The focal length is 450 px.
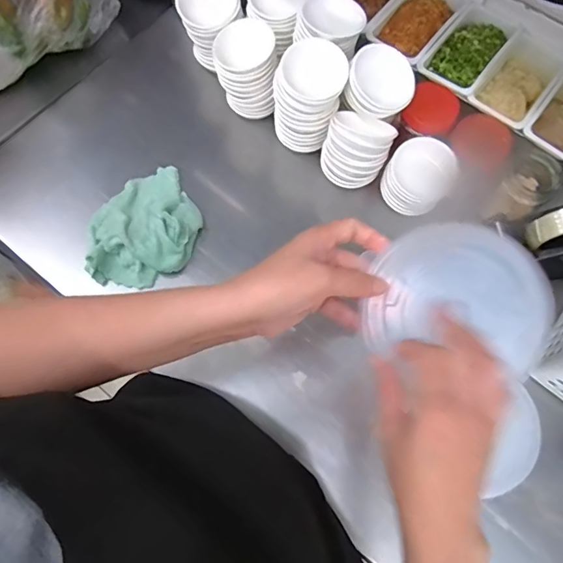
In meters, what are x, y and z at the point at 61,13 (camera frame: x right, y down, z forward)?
(-0.282, -0.344, 0.584)

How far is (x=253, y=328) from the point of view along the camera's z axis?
323 mm

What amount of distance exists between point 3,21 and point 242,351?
0.504m

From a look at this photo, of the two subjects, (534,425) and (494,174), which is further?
(494,174)

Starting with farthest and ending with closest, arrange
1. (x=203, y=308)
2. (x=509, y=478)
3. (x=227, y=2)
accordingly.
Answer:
1. (x=227, y=2)
2. (x=509, y=478)
3. (x=203, y=308)

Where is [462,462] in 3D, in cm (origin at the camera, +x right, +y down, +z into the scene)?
(11.0, 11.0, 27.5)

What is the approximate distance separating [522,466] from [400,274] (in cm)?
24.7

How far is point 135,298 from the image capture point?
326 mm

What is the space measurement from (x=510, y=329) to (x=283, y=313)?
17.0cm

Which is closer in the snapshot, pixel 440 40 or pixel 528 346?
pixel 528 346

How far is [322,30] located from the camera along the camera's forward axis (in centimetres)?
51.0

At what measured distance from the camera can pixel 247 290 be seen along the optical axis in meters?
0.314

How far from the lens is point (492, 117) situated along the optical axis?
0.522 m

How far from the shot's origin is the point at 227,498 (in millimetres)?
338

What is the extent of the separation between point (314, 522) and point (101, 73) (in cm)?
64.5

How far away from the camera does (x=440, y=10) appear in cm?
58.3

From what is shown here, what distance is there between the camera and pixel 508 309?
1.116ft

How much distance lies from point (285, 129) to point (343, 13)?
142 mm

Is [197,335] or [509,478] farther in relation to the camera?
[509,478]

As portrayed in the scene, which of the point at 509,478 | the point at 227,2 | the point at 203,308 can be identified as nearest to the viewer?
the point at 203,308

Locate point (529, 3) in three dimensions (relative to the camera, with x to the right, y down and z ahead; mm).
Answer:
(301, -338, 552)

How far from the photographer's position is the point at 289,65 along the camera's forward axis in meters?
0.496

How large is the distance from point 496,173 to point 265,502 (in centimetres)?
43.7
